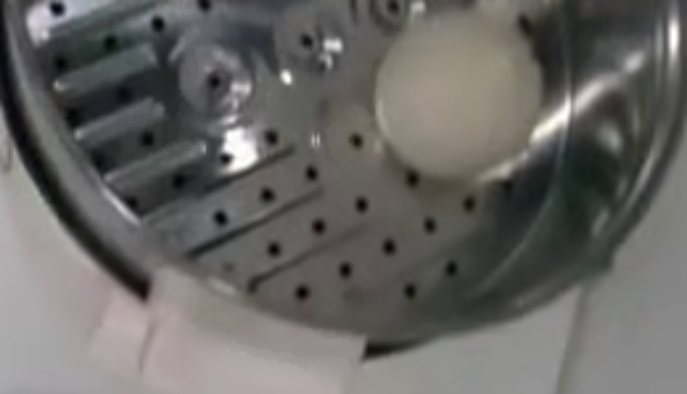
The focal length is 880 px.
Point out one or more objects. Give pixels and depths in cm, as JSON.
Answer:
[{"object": "steamer", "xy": [170, 115], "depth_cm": 38.8}]

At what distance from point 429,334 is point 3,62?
19.7cm

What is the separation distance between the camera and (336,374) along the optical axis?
33.3 centimetres

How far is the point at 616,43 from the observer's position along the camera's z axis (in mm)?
446

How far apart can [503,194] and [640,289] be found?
0.822 ft

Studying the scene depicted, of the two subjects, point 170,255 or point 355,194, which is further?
point 355,194

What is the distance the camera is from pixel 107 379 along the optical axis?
487 mm

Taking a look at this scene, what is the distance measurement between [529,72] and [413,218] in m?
0.079

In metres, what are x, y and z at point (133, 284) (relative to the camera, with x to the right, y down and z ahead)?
(-0.087, 0.035, 0.354)

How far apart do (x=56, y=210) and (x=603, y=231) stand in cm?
22.4

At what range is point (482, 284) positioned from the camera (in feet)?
1.397

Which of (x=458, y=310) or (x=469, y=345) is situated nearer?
(x=458, y=310)

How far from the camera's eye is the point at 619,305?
2.101ft

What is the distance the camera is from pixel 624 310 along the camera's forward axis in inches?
25.25

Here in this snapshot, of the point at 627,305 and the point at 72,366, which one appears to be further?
the point at 627,305

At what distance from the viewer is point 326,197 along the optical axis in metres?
0.410

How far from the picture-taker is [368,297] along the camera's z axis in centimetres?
40.6

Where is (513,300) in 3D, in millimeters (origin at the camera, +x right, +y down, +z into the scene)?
(64, 41, 360)
